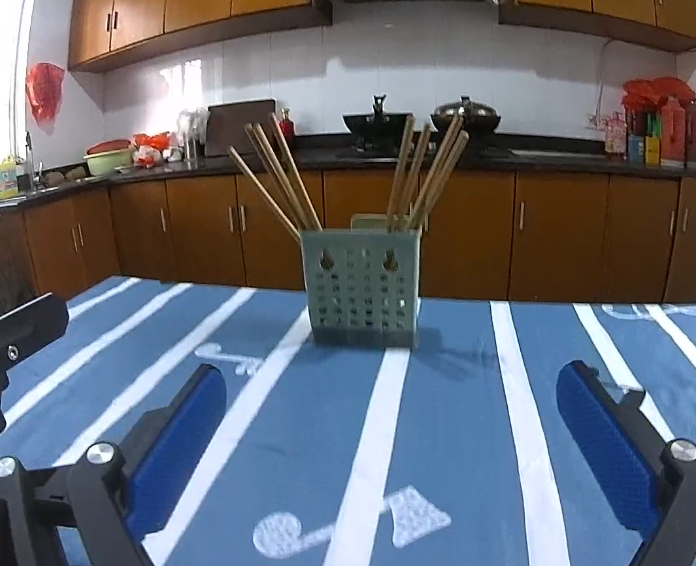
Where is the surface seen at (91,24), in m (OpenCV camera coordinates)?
(-1.569, -1.450, 1.631)

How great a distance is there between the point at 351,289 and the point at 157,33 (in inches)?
78.49

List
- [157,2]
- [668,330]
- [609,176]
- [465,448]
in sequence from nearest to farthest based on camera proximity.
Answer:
[465,448]
[668,330]
[609,176]
[157,2]

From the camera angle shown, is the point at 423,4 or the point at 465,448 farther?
the point at 423,4

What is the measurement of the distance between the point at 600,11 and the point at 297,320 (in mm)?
1863

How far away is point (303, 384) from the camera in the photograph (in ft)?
1.339

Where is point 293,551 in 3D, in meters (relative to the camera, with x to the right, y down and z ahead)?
(-0.041, 0.178, 0.222)

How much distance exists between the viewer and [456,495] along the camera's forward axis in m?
0.259

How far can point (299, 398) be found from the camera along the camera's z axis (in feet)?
1.269

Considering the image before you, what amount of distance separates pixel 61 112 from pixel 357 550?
103.99 inches

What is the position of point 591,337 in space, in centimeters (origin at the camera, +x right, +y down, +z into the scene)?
(31.2, 7.5, 44.8)

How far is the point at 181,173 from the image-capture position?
163.5 centimetres

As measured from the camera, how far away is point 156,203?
170.6 cm

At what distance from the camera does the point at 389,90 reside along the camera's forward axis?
1885 mm

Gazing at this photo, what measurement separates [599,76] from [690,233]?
38.52 inches

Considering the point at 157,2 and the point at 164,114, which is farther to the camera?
the point at 164,114

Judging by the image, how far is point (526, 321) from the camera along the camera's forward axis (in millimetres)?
507

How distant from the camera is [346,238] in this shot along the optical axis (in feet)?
1.391

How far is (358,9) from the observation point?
1755 millimetres

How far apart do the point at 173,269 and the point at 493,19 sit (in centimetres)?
204.6

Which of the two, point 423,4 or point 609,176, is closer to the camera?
point 609,176

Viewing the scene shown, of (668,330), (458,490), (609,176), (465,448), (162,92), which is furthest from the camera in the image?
(162,92)

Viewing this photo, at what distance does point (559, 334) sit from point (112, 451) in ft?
1.666
